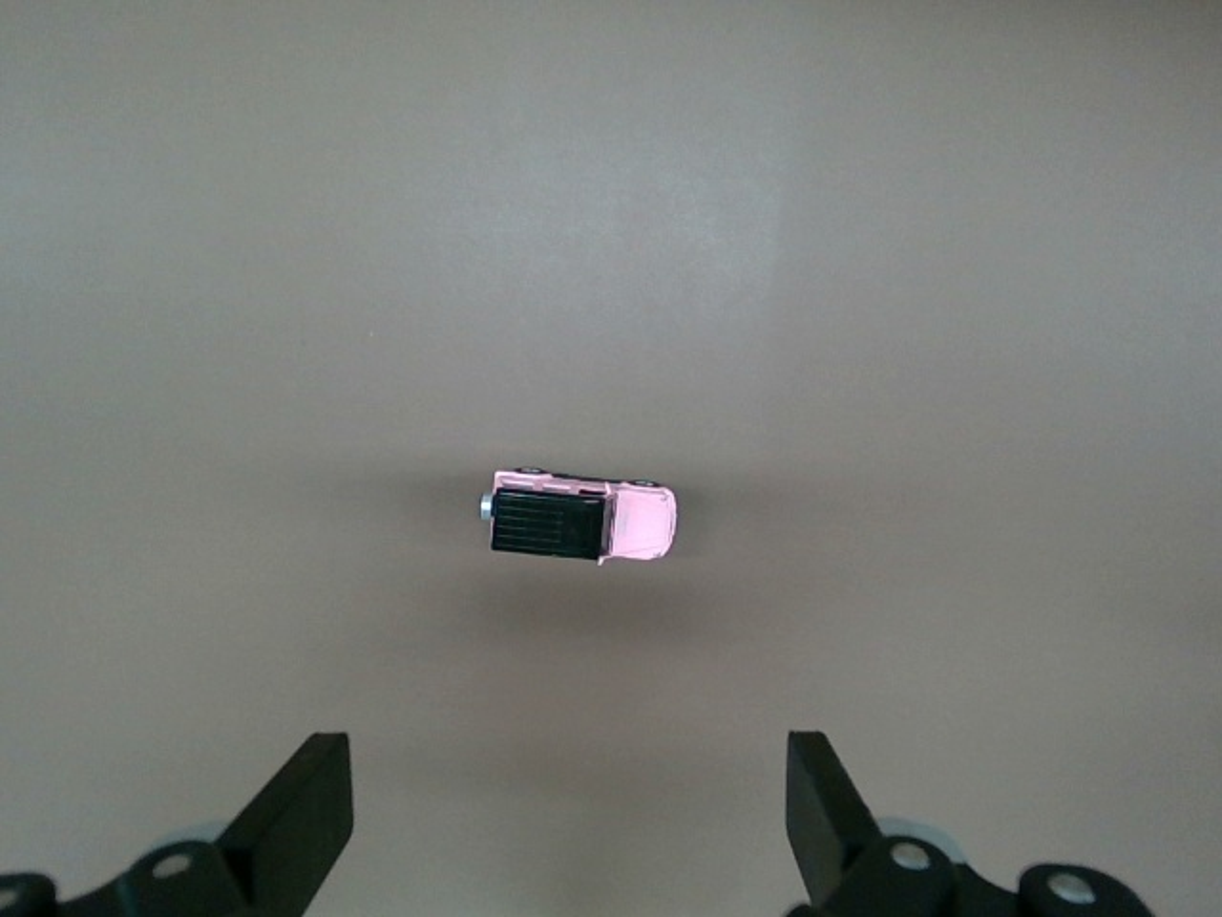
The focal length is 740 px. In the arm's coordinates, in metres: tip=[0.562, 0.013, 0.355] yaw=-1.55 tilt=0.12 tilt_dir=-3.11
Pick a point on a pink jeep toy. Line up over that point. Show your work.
Pink jeep toy: pixel (558, 514)
Going straight down, the gripper lands at: (601, 449)
Error right in the picture ≈ -0.028 m
Error up in the picture ≈ -0.033 m
Picture right, in the arm's axes = (cos(yaw), sin(yaw)) = (cos(-1.55), sin(-1.55)) = (0.021, -1.000)
Picture up, in the arm's axes = (-sin(yaw), cos(yaw)) = (1.000, 0.021)
Move = error right × picture right + error up × picture up = -0.028 × (0.021, -1.000) + (-0.033) × (1.000, 0.021) = (-0.034, 0.027) m
Goal = tip + move = (0.562, 0.013) + (-0.034, 0.027) = (0.528, 0.040) m
Distance to move = √((-0.034)² + 0.027²) = 0.043 m
Already lined up (within 0.02 m)? 0.043 ≥ 0.02, so no
